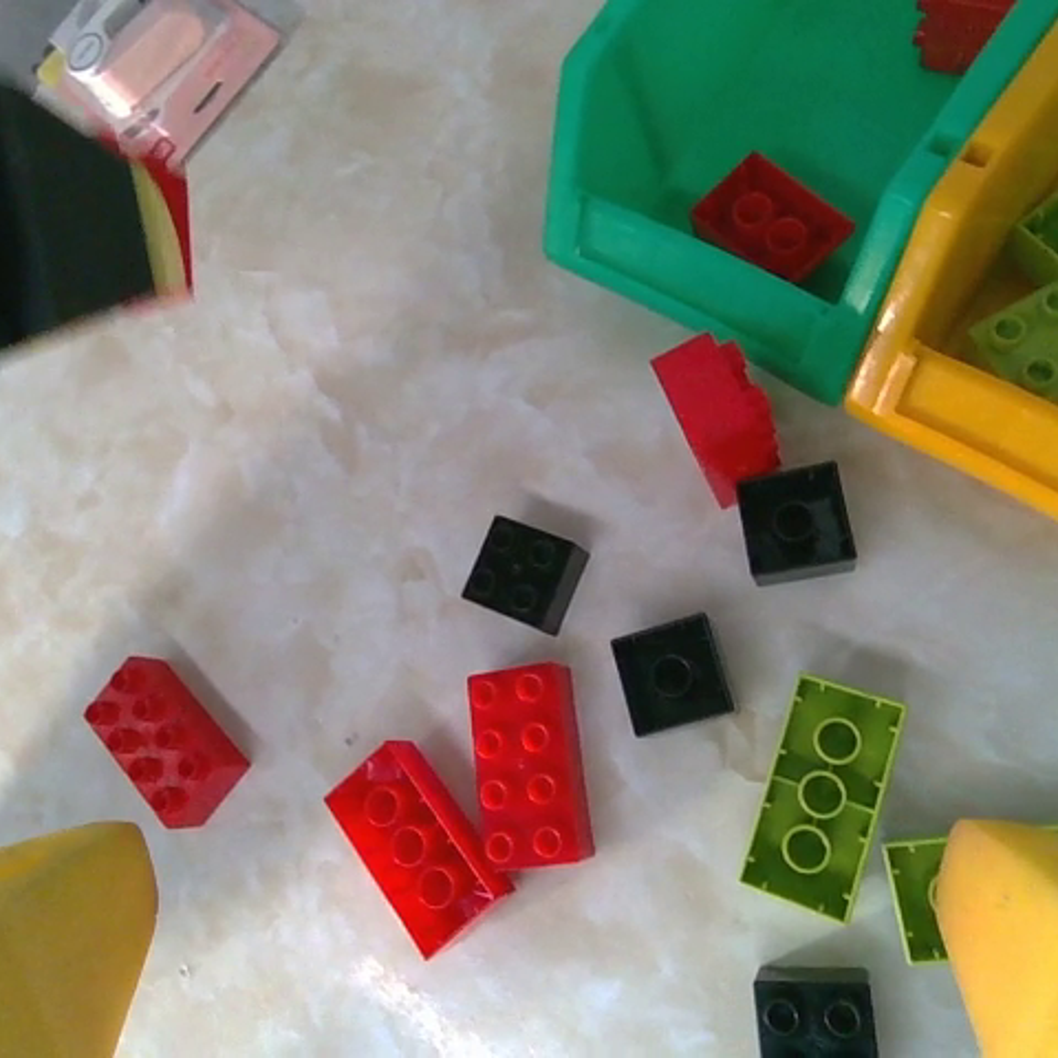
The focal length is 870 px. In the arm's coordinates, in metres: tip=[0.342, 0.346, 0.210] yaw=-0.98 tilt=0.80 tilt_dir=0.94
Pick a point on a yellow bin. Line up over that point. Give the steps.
Yellow bin: pixel (1028, 441)
Where the gripper would land: (745, 820)
Offset right in the picture ≈ 0.084 m
Offset up in the picture ≈ 0.099 m
Picture right, in the arm's axes = (cos(yaw), sin(yaw)) = (cos(-0.98), sin(-0.98)) = (0.557, -0.830)
Picture up, in the arm's axes = (-sin(yaw), cos(yaw)) = (0.830, 0.557)
Move = offset right × picture right + offset up × picture up = 0.084 × (0.557, -0.830) + 0.099 × (0.830, 0.557) = (0.129, -0.015) m
Goal = tip + move = (0.342, 0.346) + (0.129, -0.015) = (0.471, 0.331) m
Distance to move = √(0.129² + (-0.015)²) = 0.130 m
Lined up already (within 0.02 m)? 0.130 ≥ 0.02, so no
